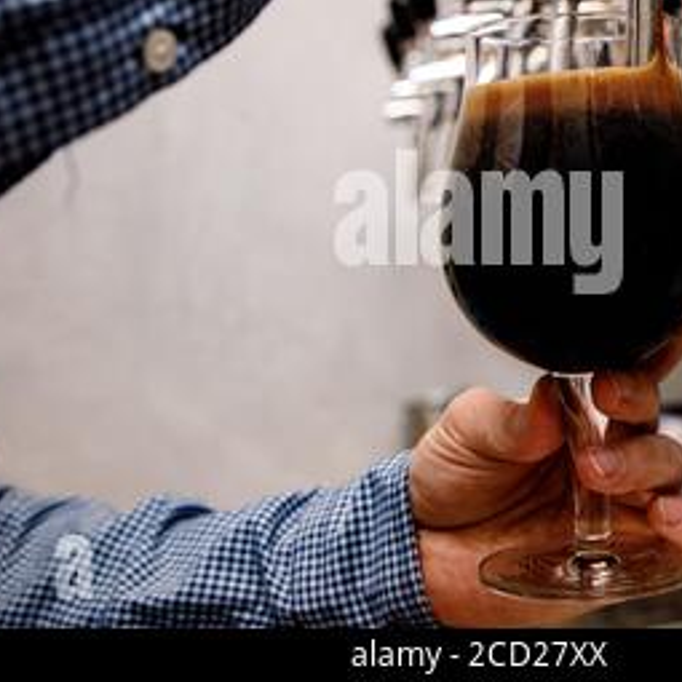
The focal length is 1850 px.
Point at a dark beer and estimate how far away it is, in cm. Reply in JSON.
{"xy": [648, 215], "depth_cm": 60.3}
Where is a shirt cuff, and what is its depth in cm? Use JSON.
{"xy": [399, 546], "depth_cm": 79.6}
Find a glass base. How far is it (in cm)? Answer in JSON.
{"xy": [592, 571], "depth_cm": 63.8}
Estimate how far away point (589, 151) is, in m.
0.603
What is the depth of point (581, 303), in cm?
60.3
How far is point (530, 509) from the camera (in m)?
0.771
